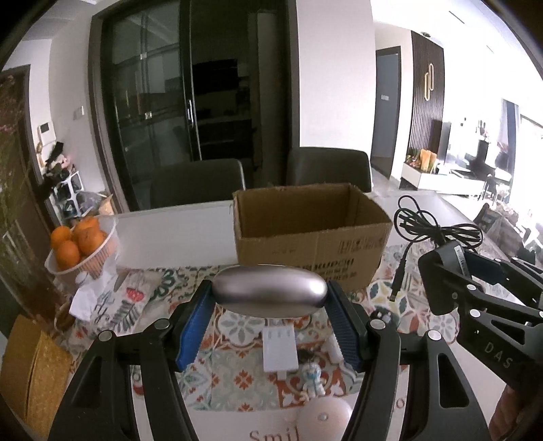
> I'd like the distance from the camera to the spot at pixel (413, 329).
27.3 centimeters.
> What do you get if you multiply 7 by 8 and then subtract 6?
Multiplying 7 by 8 gives 56, and subtracting 6 leaves 50.
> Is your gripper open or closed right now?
The two dark fingers appear to be apart at the bottom of the view, so the gripper looks open.
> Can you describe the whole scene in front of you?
I see a table with a patterned cloth, with an open brown box near the back and a basket of orange fruit on the left. Two dark chairs stand behind it, with a large dark-framed glass door or cabinet beyond them. Part of a black mechanical device and a bundle of dark cable are on the right.
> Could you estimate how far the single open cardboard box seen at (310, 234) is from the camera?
25.4 centimeters.
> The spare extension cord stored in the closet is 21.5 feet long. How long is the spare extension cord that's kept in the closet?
The spare extension cord is 21.5 feet long.
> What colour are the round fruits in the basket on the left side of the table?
Orange
